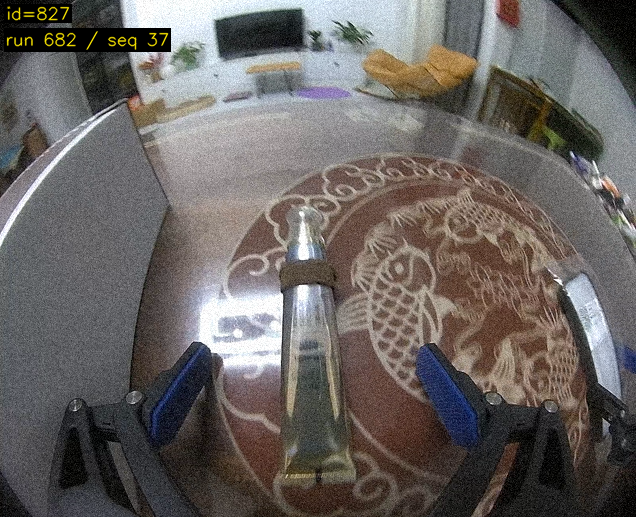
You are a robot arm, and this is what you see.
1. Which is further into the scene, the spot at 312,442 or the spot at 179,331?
the spot at 179,331
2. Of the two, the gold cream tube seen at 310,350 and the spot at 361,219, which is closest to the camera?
the gold cream tube seen at 310,350
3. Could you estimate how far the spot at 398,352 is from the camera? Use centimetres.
approximately 11.5 centimetres
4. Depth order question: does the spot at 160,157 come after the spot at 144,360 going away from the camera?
yes
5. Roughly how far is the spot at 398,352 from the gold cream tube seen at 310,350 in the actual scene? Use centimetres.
approximately 4.7 centimetres
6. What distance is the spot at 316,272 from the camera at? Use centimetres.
approximately 12.3 centimetres
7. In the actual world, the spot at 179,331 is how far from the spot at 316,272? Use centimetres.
approximately 8.4 centimetres
